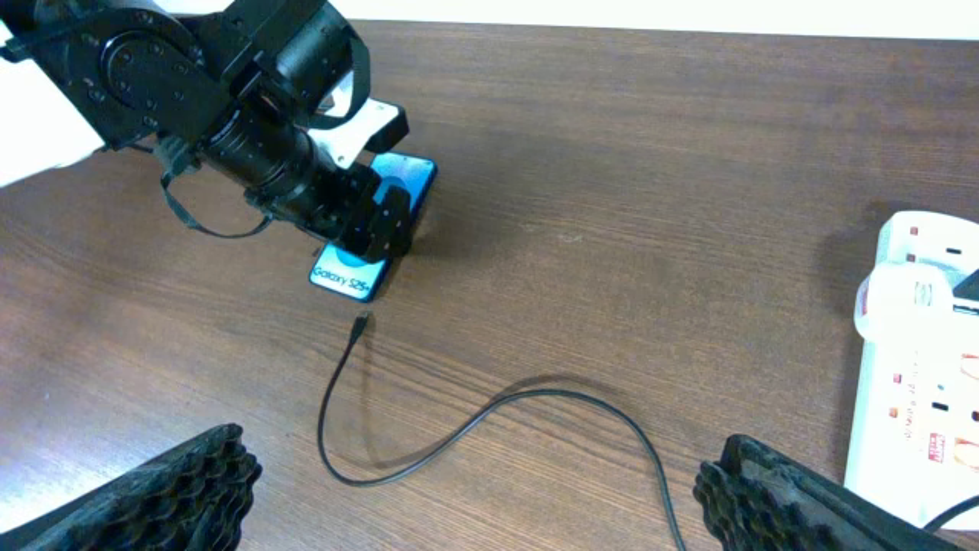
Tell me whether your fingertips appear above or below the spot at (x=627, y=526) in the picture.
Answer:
Above
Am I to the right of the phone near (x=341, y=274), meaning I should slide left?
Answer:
Yes
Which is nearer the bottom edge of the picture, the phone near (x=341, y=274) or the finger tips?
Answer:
The finger tips
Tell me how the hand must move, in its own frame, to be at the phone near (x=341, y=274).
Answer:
Left: 13.8 centimetres, down: 12.4 centimetres, forward: 35.6 centimetres
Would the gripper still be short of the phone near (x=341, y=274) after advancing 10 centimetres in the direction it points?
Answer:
Yes
